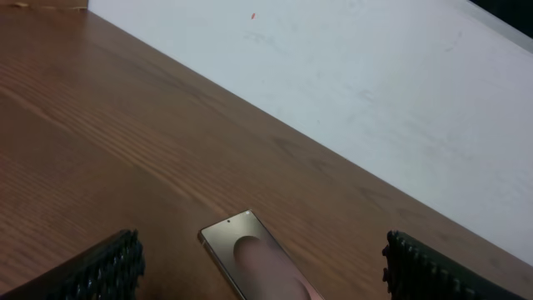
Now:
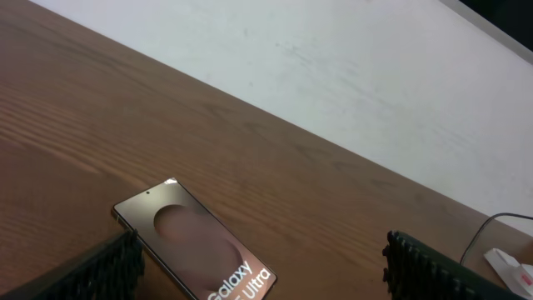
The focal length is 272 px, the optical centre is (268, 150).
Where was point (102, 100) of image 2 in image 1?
[192, 129]
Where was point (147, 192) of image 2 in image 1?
[228, 220]
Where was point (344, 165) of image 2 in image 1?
[409, 213]
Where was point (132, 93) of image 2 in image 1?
[215, 124]
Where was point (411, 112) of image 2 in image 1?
[490, 165]
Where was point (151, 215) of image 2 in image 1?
[232, 244]
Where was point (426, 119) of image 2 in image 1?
[508, 174]
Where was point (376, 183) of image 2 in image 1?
[445, 238]
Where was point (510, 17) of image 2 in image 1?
out of view
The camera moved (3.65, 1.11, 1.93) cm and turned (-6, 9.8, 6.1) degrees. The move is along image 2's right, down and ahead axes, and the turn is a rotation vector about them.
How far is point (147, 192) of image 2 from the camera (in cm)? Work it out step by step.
Same point in image 1: (228, 220)
Lens distortion: small
Corrected for the turn = (228, 220) rotated by (6, -9.8, -6.1) degrees = (187, 199)
Parallax in x = 187 − 147 = 40 px
Pixels from centre = 187 − 268 = -81 px
Depth = (focal length × move right − pixels from centre × move ahead) / parallax = (272 × 3.65 − (-81) × 1.93) / 40 = (992.8 − (-156.33)) / 40 = 1149.13 / 40 = 28.7 cm
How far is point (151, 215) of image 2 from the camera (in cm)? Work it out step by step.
Same point in image 1: (232, 244)
Lens distortion: small
Corrected for the turn = (232, 244) rotated by (6, -9.8, -6.1) degrees = (194, 221)
Parallax in x = 194 − 151 = 43 px
Pixels from centre = 194 − 268 = -74 px
Depth = (focal length × move right − pixels from centre × move ahead) / parallax = (272 × 3.65 − (-74) × 1.93) / 43 = (992.8 − (-142.82)) / 43 = 1135.62 / 43 = 26.4 cm
